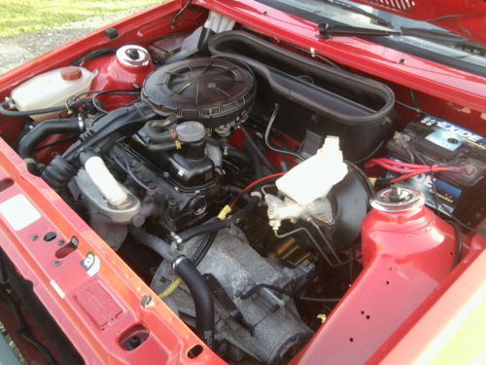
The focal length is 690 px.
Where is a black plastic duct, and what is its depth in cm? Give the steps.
Position in the image: (316, 90)
Edge pixels: (215, 35), (388, 132)
Span in the image = √((388 - 215)² + (132 - 35)²) = 198 px
True span ≈ 45.9 cm
Distance from the camera = focal length × true span / span in the image = 690 × 45.9 / 198 = 160.0 cm
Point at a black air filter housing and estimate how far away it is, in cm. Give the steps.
Position in the image: (201, 91)
Edge pixels: (142, 89), (255, 92)
Span in the image = √((255 - 142)² + (92 - 89)²) = 113 px
True span ≈ 26.4 cm
Distance from the camera = focal length × true span / span in the image = 690 × 26.4 / 113 = 161.2 cm
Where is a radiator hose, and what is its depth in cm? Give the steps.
Position in the image: (189, 280)
Edge pixels: (133, 227), (213, 340)
Span in the image = √((213 - 133)² + (340 - 227)²) = 138 px
True span ≈ 28.0 cm
Distance from the camera = focal length × true span / span in the image = 690 × 28.0 / 138 = 140.0 cm
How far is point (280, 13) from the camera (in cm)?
185.3
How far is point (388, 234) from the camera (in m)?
1.30
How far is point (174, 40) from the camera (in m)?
2.10
